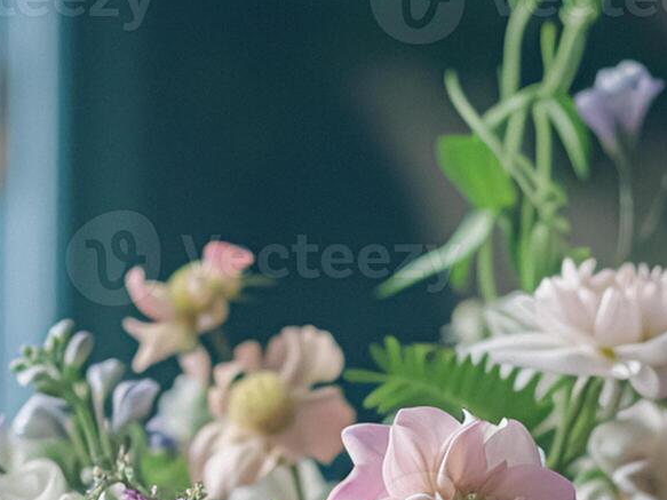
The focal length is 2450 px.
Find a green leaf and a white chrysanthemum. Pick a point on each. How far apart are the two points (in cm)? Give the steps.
Green leaf: at (446, 385), depth ≈ 97.9 cm
White chrysanthemum: at (614, 331), depth ≈ 94.8 cm
Difference across the image ≈ 6.7 cm
Depth difference = 97.9 - 94.8 = 3.1 cm
Total distance = √(difference across the image² + depth difference²) = √(6.7² + 3.1²) = 7.4 cm
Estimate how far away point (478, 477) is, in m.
0.84
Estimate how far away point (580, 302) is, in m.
0.95
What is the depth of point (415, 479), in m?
0.84
